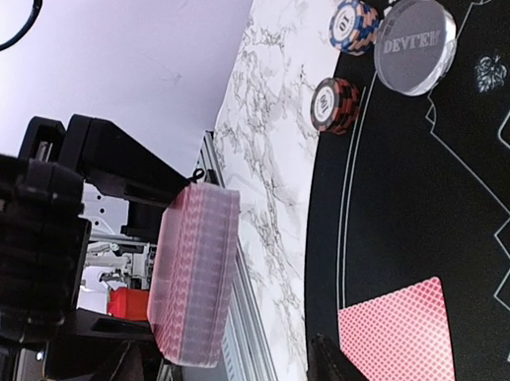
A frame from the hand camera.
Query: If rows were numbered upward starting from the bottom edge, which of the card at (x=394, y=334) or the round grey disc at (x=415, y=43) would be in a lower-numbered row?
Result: the card
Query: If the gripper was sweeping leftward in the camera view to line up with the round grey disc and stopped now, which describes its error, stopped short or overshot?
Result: overshot
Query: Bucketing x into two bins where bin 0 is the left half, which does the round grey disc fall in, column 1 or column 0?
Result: column 1
